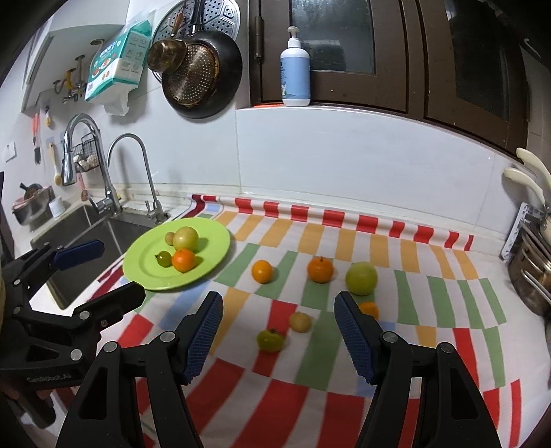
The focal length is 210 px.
Comparing the green apple @ (361, 278) and the dark frying pan @ (201, 77), the more distant object is the dark frying pan.
The estimated depth of the pump bottle @ (295, 69) from the camera is 320 millimeters.
The offset in depth of the lime-green plate @ (144, 272) relative to the striped cloth @ (344, 400) is 154 millimeters.
The estimated distance from the pale yellowish fruit @ (300, 321) to the yellow-green apple @ (185, 238) is 240 millimeters.
As the crow flies, the spot at (289, 92) to the pump bottle @ (295, 69) is 53 millimeters.
Straight-line distance, the small green tomato @ (164, 258) to the dark frying pan @ (201, 77): 373 millimeters.
Of the yellow-green apple @ (185, 238) and the pale yellowish fruit @ (300, 321), the one farther from the camera is the yellow-green apple.
